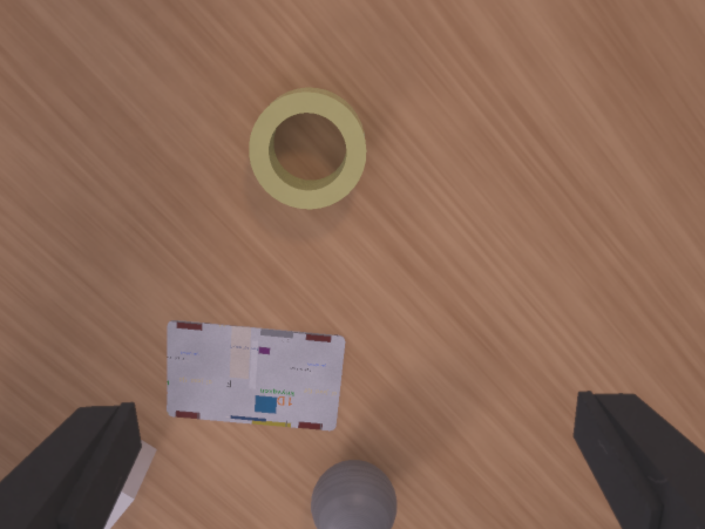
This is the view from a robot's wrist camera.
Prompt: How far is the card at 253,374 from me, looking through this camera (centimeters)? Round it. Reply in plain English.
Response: 33 centimetres.

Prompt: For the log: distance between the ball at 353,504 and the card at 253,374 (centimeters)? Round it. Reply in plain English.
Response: About 8 centimetres.

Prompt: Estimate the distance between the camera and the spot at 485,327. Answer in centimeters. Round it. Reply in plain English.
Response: I'd say 32 centimetres.

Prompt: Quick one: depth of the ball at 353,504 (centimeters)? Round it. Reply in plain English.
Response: Maybe 31 centimetres.

